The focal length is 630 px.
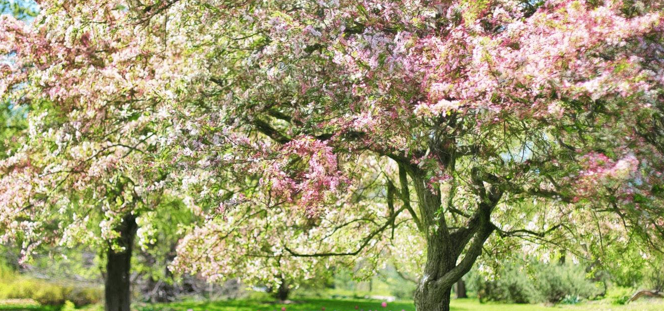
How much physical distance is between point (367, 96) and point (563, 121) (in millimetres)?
1747

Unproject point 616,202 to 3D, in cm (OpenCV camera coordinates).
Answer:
(232, 38, 514)

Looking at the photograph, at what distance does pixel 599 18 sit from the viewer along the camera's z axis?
487 centimetres

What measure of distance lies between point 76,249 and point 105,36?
16389 millimetres

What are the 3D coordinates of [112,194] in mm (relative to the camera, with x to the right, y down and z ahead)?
(-2735, 493, 7846)

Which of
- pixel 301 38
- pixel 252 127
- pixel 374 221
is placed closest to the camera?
pixel 301 38

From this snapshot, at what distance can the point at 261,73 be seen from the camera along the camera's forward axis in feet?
21.7

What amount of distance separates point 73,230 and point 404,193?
416 cm

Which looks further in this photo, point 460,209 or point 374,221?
point 374,221

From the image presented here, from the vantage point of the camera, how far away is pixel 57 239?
26.8 feet

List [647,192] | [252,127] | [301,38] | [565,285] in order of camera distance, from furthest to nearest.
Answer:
[565,285] > [252,127] > [301,38] > [647,192]

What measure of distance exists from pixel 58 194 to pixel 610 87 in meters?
6.30

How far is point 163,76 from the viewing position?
7.04 m

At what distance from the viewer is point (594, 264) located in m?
8.09

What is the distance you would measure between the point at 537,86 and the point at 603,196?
1.11 metres

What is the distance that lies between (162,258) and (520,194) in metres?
15.5

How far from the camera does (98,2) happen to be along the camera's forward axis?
6.73 m

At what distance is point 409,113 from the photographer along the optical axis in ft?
18.3

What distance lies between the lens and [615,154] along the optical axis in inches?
193

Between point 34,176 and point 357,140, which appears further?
point 34,176

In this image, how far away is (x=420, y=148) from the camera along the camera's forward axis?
254 inches

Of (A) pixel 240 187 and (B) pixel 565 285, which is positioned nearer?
(A) pixel 240 187

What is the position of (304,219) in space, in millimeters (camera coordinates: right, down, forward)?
(-381, 881, 8609)
